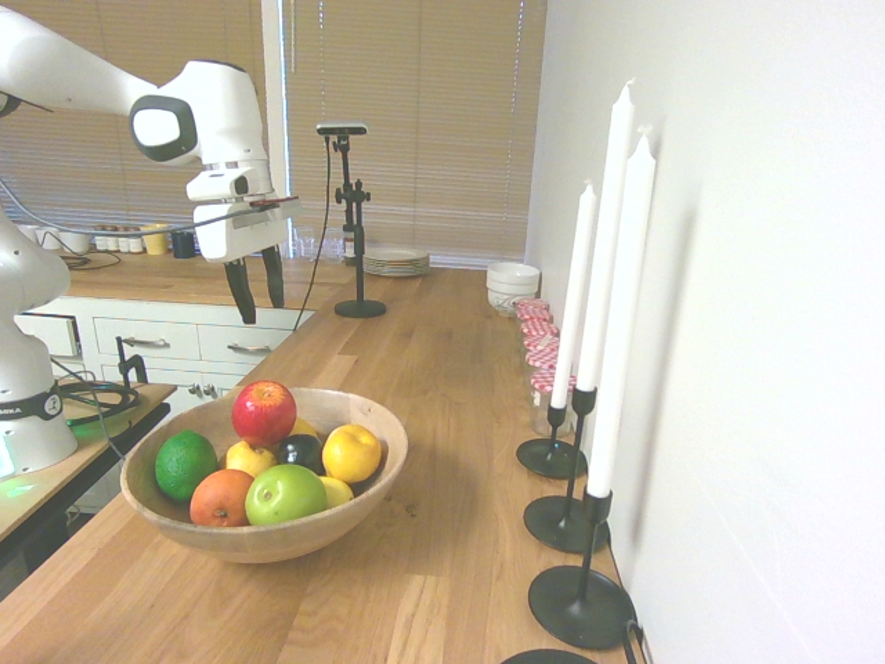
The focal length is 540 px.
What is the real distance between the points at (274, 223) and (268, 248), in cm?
3.9
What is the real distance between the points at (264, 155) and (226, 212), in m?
0.115
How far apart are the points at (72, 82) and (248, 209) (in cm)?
32.1
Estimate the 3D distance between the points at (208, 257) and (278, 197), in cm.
18.4
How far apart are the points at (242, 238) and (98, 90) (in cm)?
34.2
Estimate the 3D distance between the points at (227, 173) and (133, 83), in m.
0.274
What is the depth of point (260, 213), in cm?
78.9
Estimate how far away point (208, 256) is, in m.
0.700
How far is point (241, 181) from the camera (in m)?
0.708
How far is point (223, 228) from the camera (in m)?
0.686
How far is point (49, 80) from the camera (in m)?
0.753
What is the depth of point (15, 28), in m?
0.726
